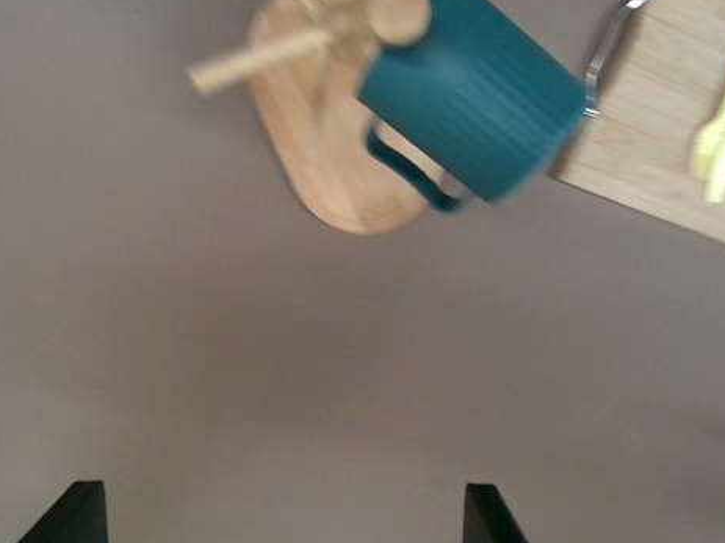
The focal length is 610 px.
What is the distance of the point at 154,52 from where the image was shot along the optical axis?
486 mm

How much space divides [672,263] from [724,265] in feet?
0.21

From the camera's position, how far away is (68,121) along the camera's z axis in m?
0.49

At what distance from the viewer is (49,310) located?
0.54 metres

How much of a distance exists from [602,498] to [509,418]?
0.19m

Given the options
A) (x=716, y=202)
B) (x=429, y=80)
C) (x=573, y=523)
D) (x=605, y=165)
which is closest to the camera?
(x=429, y=80)

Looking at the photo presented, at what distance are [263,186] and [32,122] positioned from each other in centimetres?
19.8

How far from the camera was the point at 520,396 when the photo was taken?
679 mm

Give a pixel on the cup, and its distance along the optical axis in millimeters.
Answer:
(481, 79), 280 millimeters

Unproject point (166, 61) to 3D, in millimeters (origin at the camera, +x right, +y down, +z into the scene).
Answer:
(-161, -172, 491)

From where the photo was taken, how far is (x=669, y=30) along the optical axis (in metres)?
0.56

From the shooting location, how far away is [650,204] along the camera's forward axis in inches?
24.12

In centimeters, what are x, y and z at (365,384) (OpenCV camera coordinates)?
(0.2, 11.8, 63.2)

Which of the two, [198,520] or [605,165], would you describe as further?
[198,520]

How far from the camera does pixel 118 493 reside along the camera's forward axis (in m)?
0.62

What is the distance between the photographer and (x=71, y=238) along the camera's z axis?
0.52 metres

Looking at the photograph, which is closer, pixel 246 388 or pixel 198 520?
pixel 246 388

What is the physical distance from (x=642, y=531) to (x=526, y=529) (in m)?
0.17
